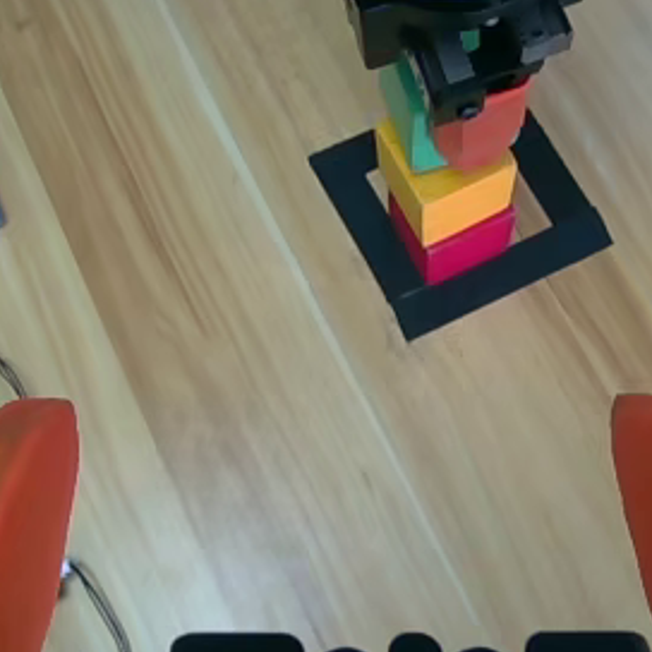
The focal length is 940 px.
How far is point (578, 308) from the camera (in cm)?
41.1
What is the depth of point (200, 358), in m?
0.422
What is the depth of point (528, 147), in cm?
43.2
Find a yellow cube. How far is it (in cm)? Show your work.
Location: (444, 202)
Endpoints: (385, 178), (503, 208)
Apparent size = sqrt((503 - 385)^2 + (208 - 178)^2) = 122 px
Real size ≈ 4.9 cm
Depth = focal length * real size / apparent size = 940 * 4.9 / 122 = 37.8 cm
